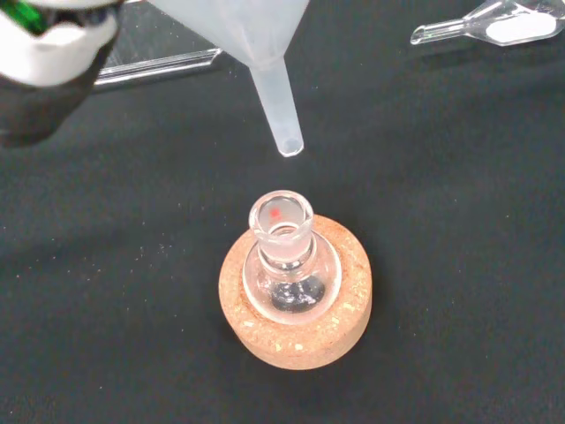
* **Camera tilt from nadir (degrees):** 32
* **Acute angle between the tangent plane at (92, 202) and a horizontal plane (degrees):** 0
